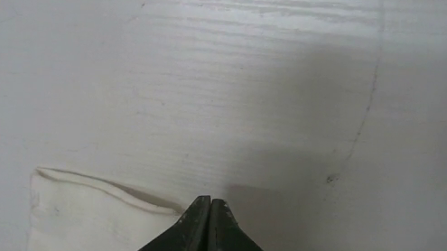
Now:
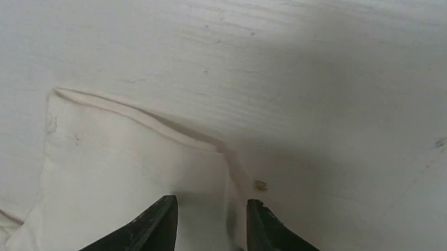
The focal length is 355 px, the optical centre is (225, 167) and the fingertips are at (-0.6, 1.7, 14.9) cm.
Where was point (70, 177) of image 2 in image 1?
[54, 244]
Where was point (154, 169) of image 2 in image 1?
[124, 233]
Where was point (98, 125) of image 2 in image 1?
[75, 197]
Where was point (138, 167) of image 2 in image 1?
[111, 232]
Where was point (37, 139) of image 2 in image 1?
[24, 212]
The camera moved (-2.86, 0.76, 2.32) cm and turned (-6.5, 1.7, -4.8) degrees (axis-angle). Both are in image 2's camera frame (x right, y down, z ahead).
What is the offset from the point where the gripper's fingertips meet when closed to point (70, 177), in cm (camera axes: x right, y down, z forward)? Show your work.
In image 1: (54, 244)
Lens distortion: small
Corrected for the turn = (54, 244) rotated by (6.5, -1.7, 4.8) degrees = (39, 189)
Disparity in x = 39 - 70 = -31 px
Pixels from centre = 39 - 225 = -186 px
Depth = (focal length * move right - pixels from centre * move ahead) / disparity = (355 * (-2.86) - (-186) * 2.32) / (-31) = (-1015.3 - (-431.52)) / (-31) = -583.78 / (-31) = 18.8 cm
Right of the camera = (x - centre x) * depth / focal length = (70 - 225) * 18.8 / 355 = -8.2 cm
Down from the camera = (y - centre y) * depth / focal length = (177 - 167) * 18.8 / 355 = 0.5 cm
From the fingertips = (right, down, depth) - fingertips = (-8.2, 0.5, 18.8) - (-0.6, 1.7, 14.9) = (-7.6, -1.2, 3.9) cm
Would the fingertips close on that exact spot? no
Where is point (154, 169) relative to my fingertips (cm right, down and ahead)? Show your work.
In image 1: (124, 233)
Lens distortion: small
Corrected for the turn = (124, 233) rotated by (6.5, -1.7, 4.8) degrees = (110, 183)
Disparity in x = 110 - 154 = -44 px
Pixels from centre = 110 - 225 = -115 px
Depth = (focal length * move right - pixels from centre * move ahead) / disparity = (355 * (-2.86) - (-115) * 2.32) / (-44) = (-1015.3 - (-266.8)) / (-44) = -748.5 / (-44) = 17.0 cm
Right of the camera = (x - centre x) * depth / focal length = (154 - 225) * 17.0 / 355 = -3.4 cm
Down from the camera = (y - centre y) * depth / focal length = (169 - 167) * 17.0 / 355 = 0.1 cm
From the fingertips = (right, down, depth) - fingertips = (-3.4, 0.1, 17.0) - (-0.6, 1.7, 14.9) = (-2.8, -1.6, 2.1) cm
Would the fingertips close on that exact spot? no
